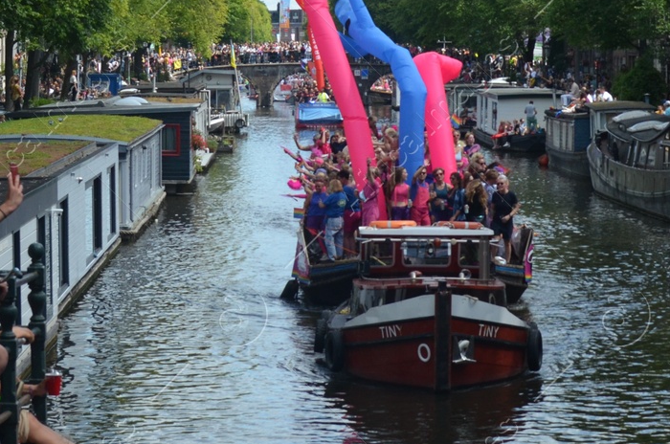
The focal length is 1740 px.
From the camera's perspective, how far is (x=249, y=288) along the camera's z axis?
113 feet

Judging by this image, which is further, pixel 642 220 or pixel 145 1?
pixel 145 1

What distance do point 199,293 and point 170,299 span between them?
1217 mm

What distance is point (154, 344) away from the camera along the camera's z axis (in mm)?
27464

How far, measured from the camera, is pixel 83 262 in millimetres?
33459

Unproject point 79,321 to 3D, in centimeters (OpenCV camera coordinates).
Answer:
(-431, 168, 2985)

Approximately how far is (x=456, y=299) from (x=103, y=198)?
1548 centimetres

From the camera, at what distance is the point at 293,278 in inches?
1279

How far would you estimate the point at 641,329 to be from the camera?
28.6 metres

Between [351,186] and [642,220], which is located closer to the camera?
[351,186]

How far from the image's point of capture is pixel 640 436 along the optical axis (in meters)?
20.8

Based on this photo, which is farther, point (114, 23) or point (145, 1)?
point (145, 1)

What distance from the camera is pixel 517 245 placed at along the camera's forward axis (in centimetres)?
3065

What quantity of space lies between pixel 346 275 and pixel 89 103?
27.6 metres

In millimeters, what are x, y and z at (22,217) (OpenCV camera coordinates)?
(-4493, -70, 25325)

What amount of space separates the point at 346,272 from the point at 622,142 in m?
24.1

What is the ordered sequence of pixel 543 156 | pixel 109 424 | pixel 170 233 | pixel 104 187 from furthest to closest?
pixel 543 156, pixel 170 233, pixel 104 187, pixel 109 424

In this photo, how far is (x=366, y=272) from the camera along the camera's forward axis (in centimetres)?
2561

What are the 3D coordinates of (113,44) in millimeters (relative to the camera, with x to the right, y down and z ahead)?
(-8501, -6825, 66951)

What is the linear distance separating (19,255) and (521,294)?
361 inches

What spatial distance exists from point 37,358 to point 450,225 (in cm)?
1652

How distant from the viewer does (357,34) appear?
37.9 meters

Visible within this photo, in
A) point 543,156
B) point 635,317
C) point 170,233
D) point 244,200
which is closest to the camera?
point 635,317
